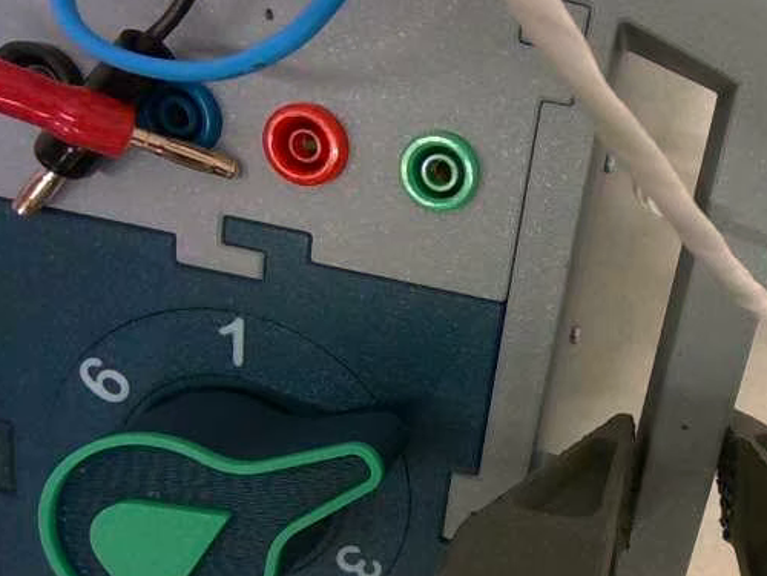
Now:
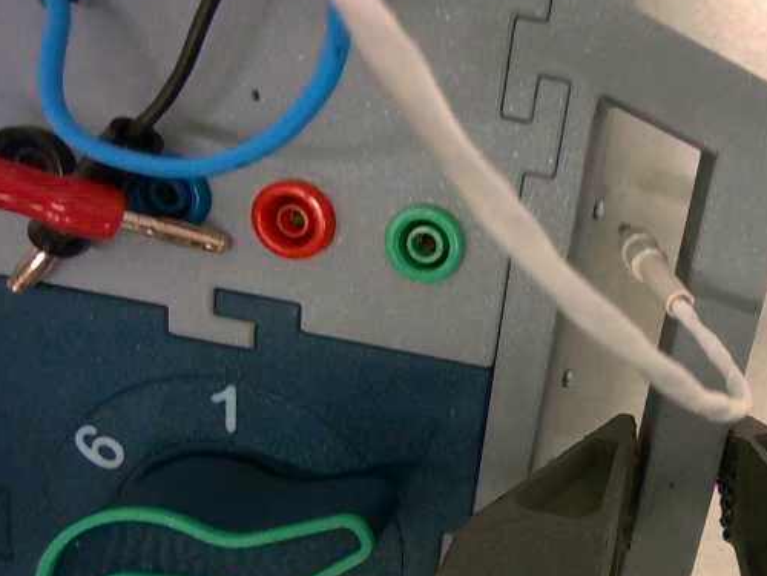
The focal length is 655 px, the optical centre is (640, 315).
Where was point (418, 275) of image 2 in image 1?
[431, 204]
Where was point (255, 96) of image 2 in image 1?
[268, 14]
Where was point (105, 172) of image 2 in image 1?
[115, 85]
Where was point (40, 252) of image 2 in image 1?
[47, 172]
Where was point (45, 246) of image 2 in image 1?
[52, 166]
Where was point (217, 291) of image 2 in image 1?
[226, 218]
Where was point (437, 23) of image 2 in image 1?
out of view
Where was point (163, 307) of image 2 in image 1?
[170, 235]
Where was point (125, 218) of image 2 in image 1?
[135, 135]
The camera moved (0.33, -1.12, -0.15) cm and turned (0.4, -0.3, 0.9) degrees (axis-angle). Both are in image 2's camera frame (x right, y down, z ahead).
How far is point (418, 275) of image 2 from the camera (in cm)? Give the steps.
Match in image 1: (431, 204)
Lens distortion: small
Corrected for the turn = (431, 204) rotated by (-0.4, 0.3, -0.9) degrees = (433, 212)
Shift in y = 212 - 275 = -63 px
Pixels from centre = 212 - 315 = -103 px
Depth = (focal length * move down - pixels from centre * move ahead) / shift = (655 * (-1.12) - (-103) * (-0.15)) / (-63) = (-733.6 - 15.45) / (-63) = -749.05 / (-63) = 11.9 cm
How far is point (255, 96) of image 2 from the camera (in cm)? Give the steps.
Match in image 1: (268, 14)
Lens distortion: small
Corrected for the turn = (268, 14) rotated by (-0.4, 0.3, -0.9) degrees = (269, 26)
Shift in y = 26 - 96 = -70 px
Pixels from centre = 26 - 315 = -289 px
Depth = (focal length * move down - pixels from centre * move ahead) / shift = (655 * (-1.12) - (-289) * (-0.15)) / (-70) = (-733.6 - 43.35) / (-70) = -776.95 / (-70) = 11.1 cm
